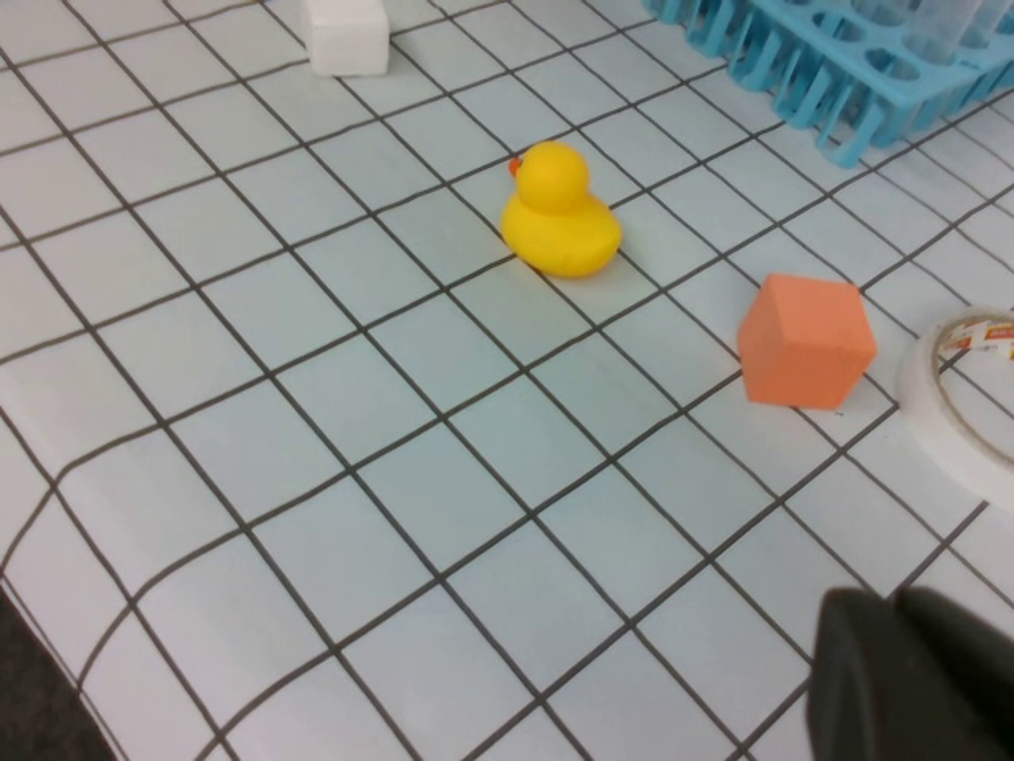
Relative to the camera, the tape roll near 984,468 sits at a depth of 37 cm.
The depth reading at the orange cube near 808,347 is 36 cm.
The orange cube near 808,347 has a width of 5 cm.
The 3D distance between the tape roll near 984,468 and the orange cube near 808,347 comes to 9 cm.
